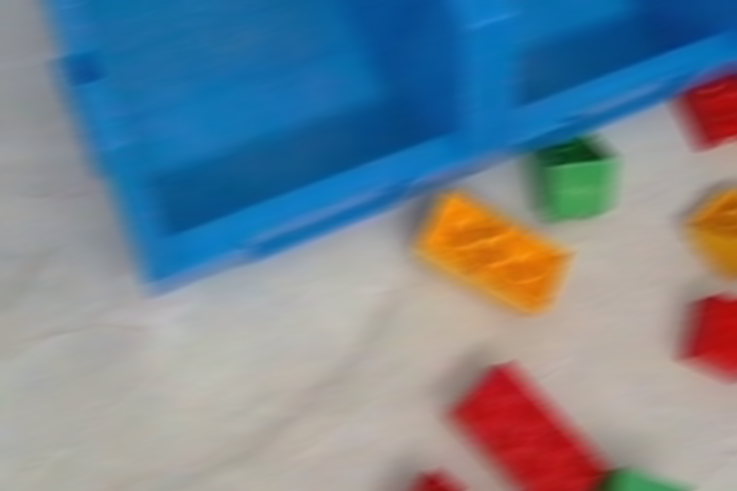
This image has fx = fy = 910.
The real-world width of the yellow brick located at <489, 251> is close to 3.6cm.
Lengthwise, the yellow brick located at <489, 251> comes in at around 6.5cm.
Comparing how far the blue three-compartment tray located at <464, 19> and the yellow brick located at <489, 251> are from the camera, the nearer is the blue three-compartment tray.
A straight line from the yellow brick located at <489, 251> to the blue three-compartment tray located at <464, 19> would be 12.4cm long.
